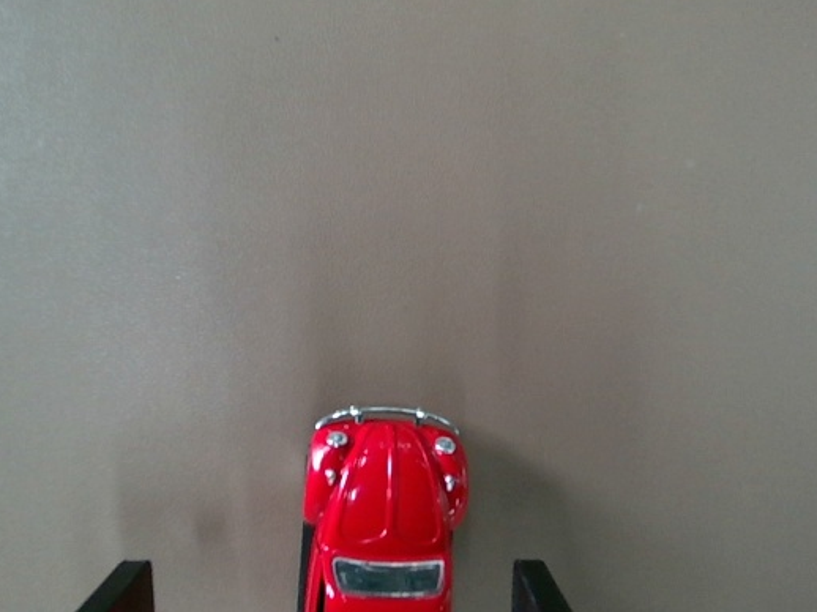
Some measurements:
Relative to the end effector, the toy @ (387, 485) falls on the right.
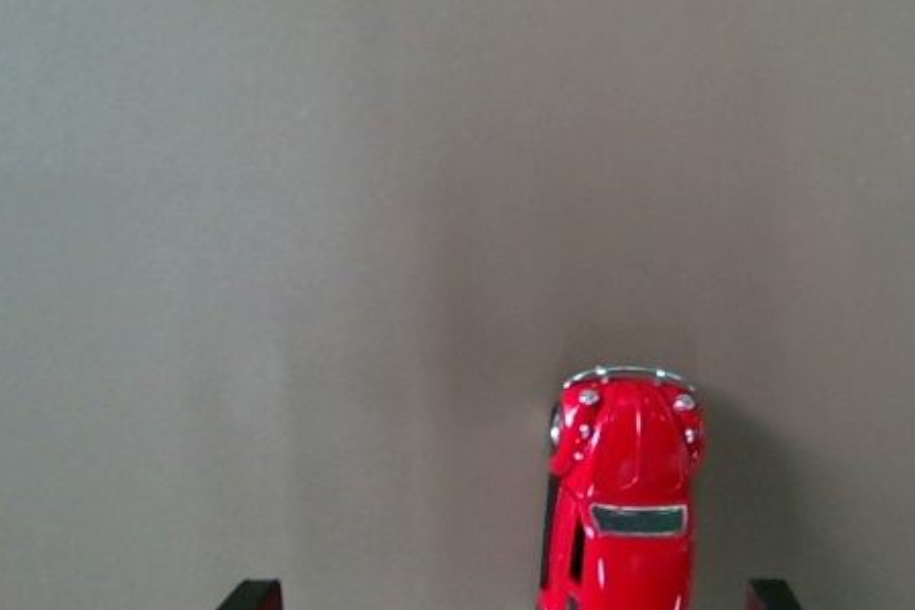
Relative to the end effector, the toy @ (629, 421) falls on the right.
